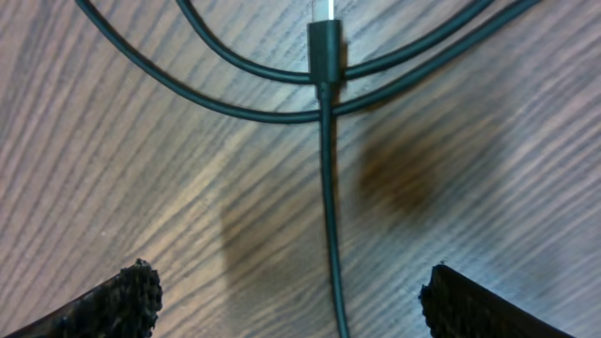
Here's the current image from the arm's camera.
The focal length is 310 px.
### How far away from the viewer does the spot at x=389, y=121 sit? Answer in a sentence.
Looking through the camera, the spot at x=389, y=121 is about 12 cm away.

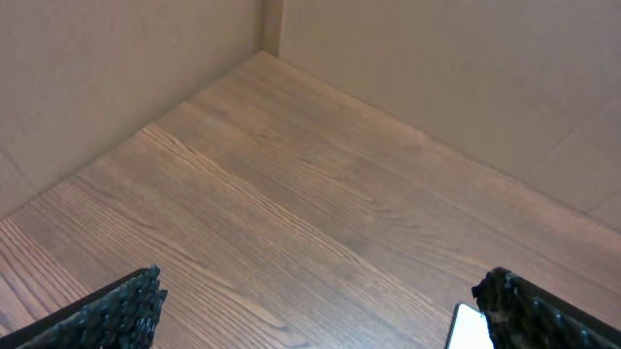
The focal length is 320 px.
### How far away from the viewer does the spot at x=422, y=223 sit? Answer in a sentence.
Looking through the camera, the spot at x=422, y=223 is about 60 cm away.

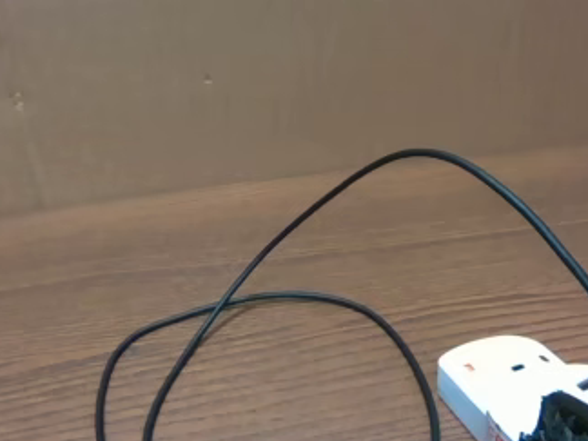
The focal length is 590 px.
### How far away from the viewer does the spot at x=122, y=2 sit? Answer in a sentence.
Looking through the camera, the spot at x=122, y=2 is about 54 cm away.

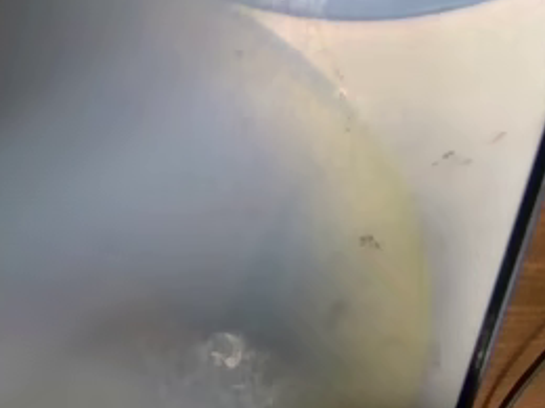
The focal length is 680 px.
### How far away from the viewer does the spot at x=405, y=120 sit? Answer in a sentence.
Looking through the camera, the spot at x=405, y=120 is about 7 cm away.

